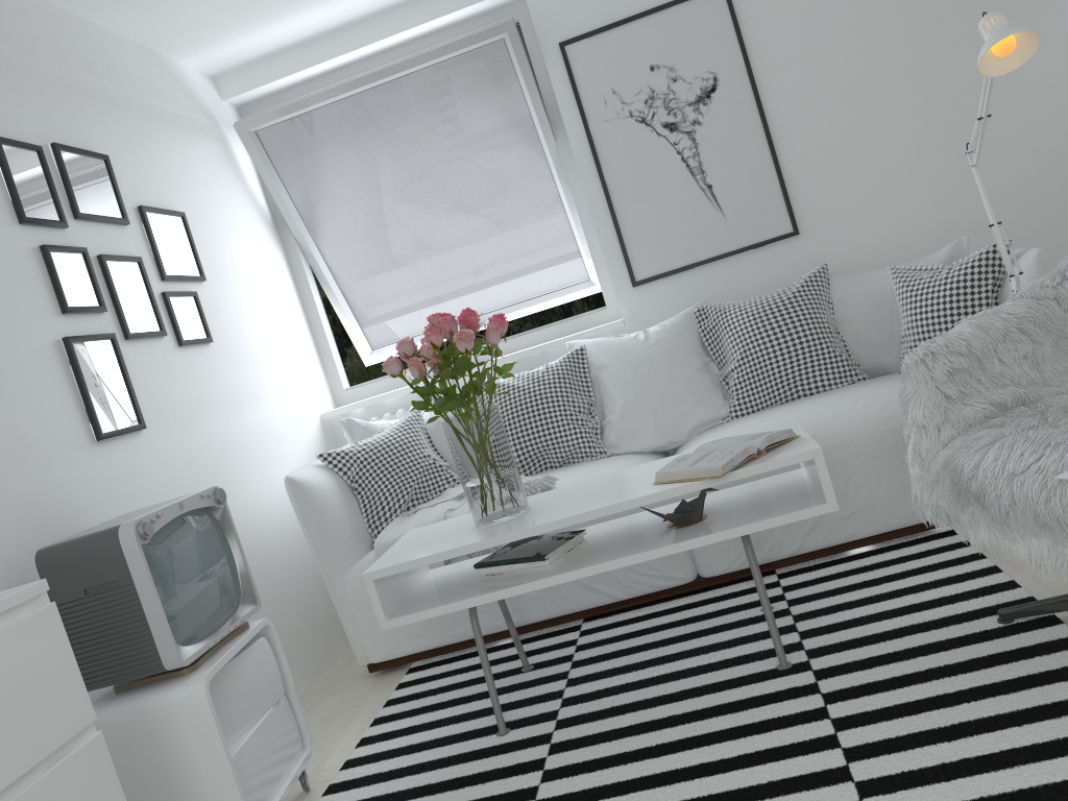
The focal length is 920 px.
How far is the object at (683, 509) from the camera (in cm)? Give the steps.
Opposite edges: (644, 510), (715, 489)
Actual size ≈ 19.7 cm
Size in the image = √((715 − 644)² + (510 − 489)²) = 74 px
Distance = focal length × actual size ÷ size in the image = 920 × 19.7 ÷ 74 = 244.9 cm
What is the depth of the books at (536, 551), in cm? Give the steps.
Opposite edges: (476, 562), (580, 544)
Actual size ≈ 29.2 cm
Size in the image = √((580 − 476)² + (562 − 544)²) = 106 px
Distance = focal length × actual size ÷ size in the image = 920 × 29.2 ÷ 106 = 253.4 cm
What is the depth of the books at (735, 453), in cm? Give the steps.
Opposite edges: (655, 484), (792, 429)
Actual size ≈ 38.2 cm
Size in the image = √((792 − 655)² + (484 − 429)²) = 148 px
Distance = focal length × actual size ÷ size in the image = 920 × 38.2 ÷ 148 = 237.5 cm
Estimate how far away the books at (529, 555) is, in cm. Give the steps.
Opposite edges: (478, 561), (580, 545)
Actual size ≈ 28.6 cm
Size in the image = √((580 − 478)² + (561 − 545)²) = 103 px
Distance = focal length × actual size ÷ size in the image = 920 × 28.6 ÷ 103 = 255.5 cm
